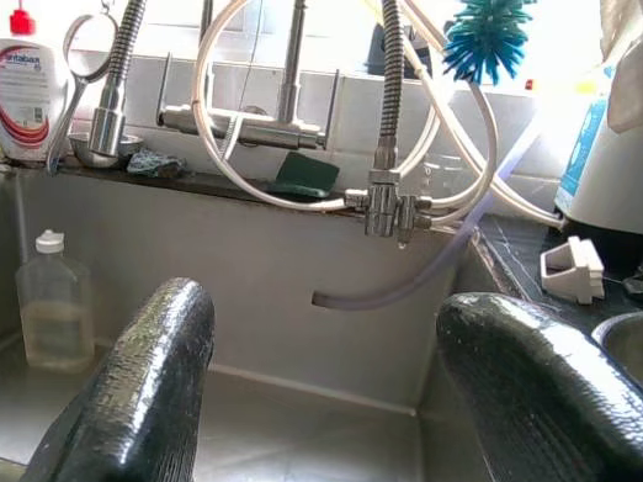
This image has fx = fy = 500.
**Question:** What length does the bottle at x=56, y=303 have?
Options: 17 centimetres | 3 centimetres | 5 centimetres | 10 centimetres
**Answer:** 17 centimetres

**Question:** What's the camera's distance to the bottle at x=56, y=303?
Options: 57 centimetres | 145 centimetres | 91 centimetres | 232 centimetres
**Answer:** 57 centimetres

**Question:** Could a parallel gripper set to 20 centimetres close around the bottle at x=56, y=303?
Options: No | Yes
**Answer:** Yes

